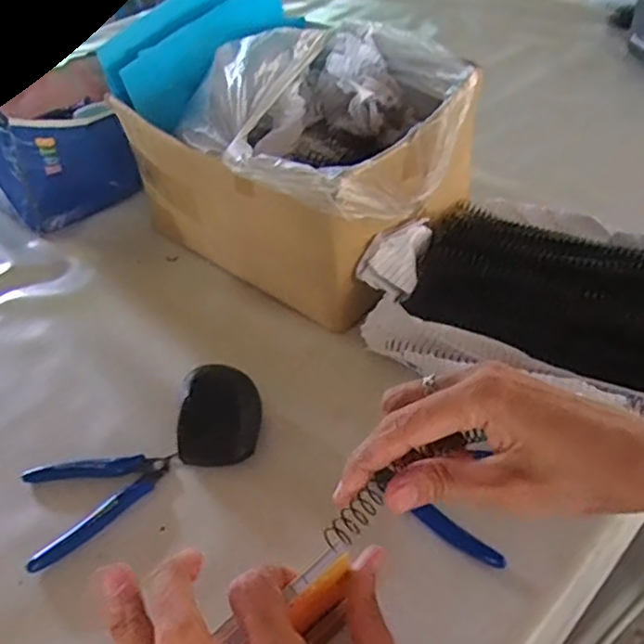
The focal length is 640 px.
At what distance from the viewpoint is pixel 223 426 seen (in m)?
0.489

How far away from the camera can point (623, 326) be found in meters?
0.494

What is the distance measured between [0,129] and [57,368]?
25.8cm

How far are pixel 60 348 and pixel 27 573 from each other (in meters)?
0.218

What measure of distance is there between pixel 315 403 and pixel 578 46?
28.09 inches

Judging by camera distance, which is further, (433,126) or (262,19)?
(262,19)

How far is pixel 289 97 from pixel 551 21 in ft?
1.949

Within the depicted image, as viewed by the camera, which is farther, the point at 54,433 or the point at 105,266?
the point at 105,266

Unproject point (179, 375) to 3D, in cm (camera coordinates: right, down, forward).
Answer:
(-12.3, 4.6, 55.7)

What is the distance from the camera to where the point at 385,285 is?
0.545 meters

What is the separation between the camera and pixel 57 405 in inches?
21.50

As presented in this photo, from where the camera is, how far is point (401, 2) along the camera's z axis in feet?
3.553

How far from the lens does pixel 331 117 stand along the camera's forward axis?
25.67 inches

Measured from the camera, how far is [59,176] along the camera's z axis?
2.233 feet

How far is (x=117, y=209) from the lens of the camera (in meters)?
0.739

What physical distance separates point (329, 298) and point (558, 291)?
18.7cm

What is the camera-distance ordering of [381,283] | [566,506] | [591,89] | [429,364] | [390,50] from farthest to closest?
[591,89] > [390,50] > [381,283] > [429,364] > [566,506]

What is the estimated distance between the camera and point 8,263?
0.672 meters

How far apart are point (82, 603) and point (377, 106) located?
1.489 feet

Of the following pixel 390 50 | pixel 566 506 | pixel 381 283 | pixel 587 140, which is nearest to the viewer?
pixel 566 506

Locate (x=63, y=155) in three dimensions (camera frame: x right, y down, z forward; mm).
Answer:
(-268, -173, 666)

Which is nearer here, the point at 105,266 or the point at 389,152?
the point at 389,152

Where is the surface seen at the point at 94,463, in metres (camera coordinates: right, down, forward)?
(-0.173, 0.108, 0.489)
